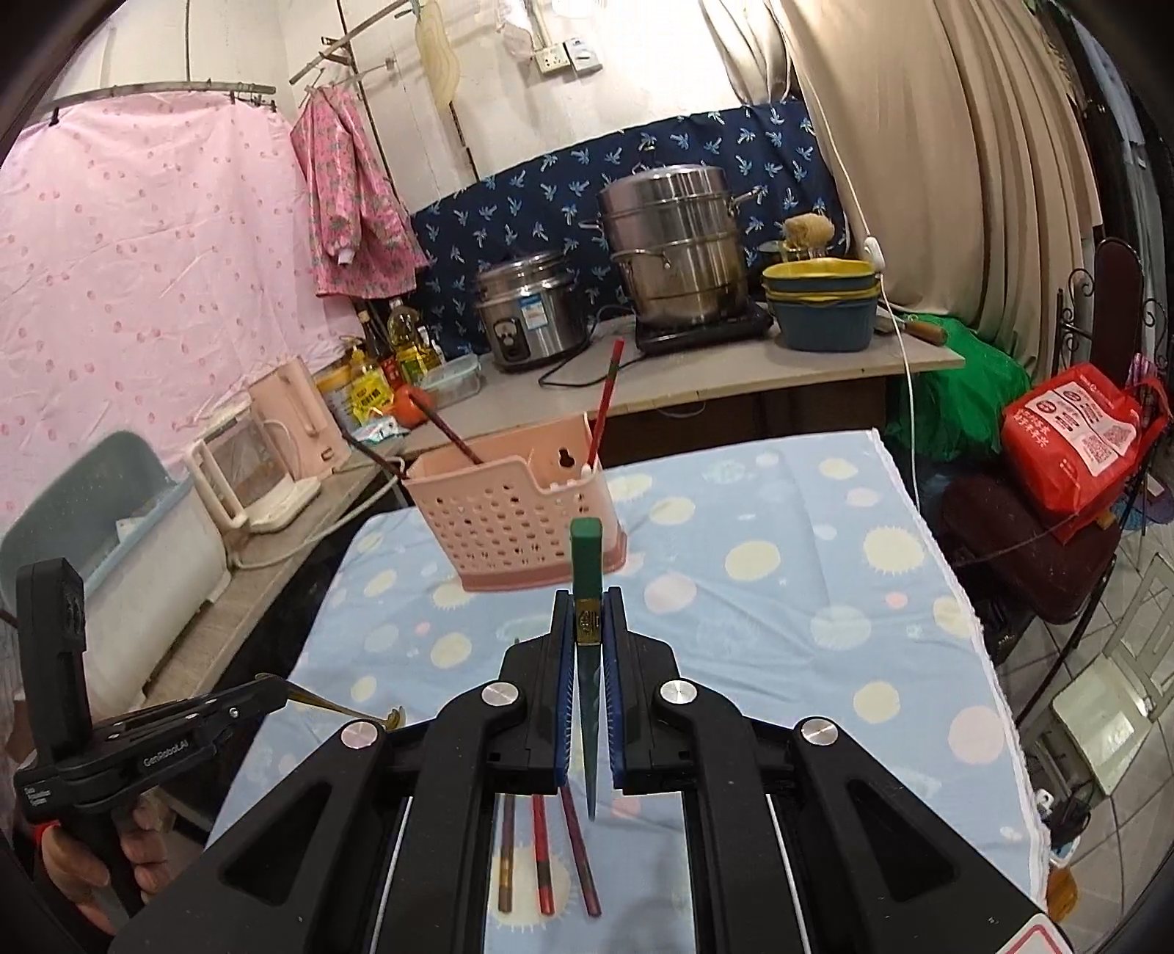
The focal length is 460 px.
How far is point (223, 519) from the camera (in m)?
0.591
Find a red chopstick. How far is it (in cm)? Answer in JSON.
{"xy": [617, 349], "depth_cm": 38.6}
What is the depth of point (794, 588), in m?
0.351
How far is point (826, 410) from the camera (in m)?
0.780
